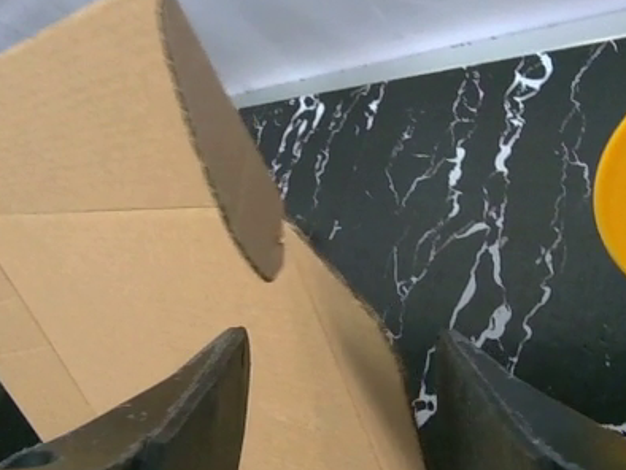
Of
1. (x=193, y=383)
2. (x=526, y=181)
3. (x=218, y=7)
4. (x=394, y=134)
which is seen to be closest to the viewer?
(x=193, y=383)

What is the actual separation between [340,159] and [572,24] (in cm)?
19.1

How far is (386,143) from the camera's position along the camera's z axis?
46.6 centimetres

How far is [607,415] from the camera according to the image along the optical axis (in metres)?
0.277

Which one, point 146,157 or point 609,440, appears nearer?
point 609,440

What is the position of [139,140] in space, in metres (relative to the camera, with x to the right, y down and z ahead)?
(-0.048, -0.026, 0.178)

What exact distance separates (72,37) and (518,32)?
341mm

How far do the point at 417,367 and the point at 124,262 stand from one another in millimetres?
191

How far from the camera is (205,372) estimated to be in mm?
112

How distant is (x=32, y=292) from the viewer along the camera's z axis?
32.2cm

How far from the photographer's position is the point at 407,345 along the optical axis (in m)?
0.372

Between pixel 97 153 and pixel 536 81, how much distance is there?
0.296 meters

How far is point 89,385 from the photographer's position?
340 millimetres

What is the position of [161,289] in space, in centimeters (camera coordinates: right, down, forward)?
(-5.5, 2.0, 23.0)

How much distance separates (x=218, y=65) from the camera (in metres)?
0.633

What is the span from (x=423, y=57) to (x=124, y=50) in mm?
364

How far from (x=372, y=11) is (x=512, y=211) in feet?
0.683

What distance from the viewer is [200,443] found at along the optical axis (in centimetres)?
9.6

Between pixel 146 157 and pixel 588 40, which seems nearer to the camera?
pixel 146 157

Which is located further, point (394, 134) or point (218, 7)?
point (218, 7)

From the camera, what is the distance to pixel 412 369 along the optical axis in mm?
361

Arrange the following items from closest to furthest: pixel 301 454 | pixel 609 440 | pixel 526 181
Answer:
1. pixel 609 440
2. pixel 301 454
3. pixel 526 181

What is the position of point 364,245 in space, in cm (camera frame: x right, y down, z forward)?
(3.6, 0.7, 43.4)
